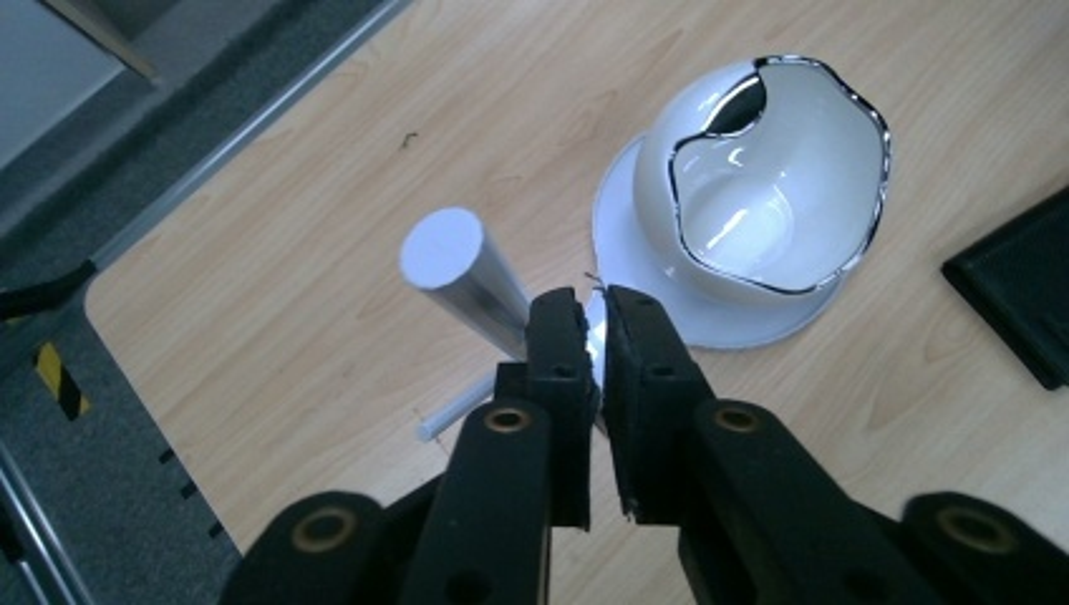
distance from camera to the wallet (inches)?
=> 12.8
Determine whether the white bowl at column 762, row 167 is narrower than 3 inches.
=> No.
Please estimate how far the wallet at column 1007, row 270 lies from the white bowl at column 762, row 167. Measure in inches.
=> 6.1
